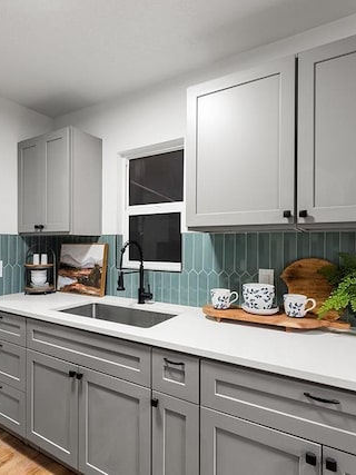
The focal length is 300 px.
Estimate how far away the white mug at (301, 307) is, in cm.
150.0
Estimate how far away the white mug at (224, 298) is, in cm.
168.9
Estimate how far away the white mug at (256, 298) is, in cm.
160.4
